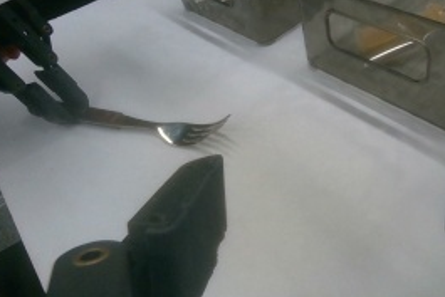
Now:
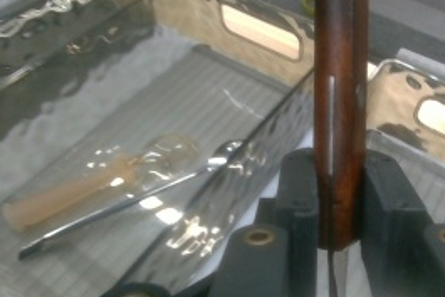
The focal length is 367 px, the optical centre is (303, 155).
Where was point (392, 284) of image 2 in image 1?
on the gripper
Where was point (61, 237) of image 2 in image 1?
[391, 59]
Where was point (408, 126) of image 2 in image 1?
out of view
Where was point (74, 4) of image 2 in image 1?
out of view
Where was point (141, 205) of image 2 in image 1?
out of view
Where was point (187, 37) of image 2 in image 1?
out of view
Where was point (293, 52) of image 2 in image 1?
out of view
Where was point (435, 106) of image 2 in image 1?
out of view
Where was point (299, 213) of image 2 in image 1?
on the gripper
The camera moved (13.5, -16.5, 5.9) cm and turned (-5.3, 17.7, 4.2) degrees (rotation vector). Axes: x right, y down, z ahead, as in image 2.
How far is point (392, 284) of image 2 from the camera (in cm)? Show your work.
In image 1: it moves with the camera, so can't triangulate
Estimated depth ≈ 7.8 cm
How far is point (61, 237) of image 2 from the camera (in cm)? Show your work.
In image 1: (391, 59)
Lens distortion: small
With the camera's turn undone = (391, 59) rotated by (5.3, -17.7, -4.2) degrees = (268, 22)
Disparity in y = 22 − 237 = -215 px
Pixels from centre = 22 − 155 = -133 px
Depth = (focal length × move down − pixels from centre × move ahead) / disparity = (367 × (-16.5) − (-133) × 5.9) / (-215) = (-6055.5 − (-784.7)) / (-215) = -5270.8 / (-215) = 24.5 cm
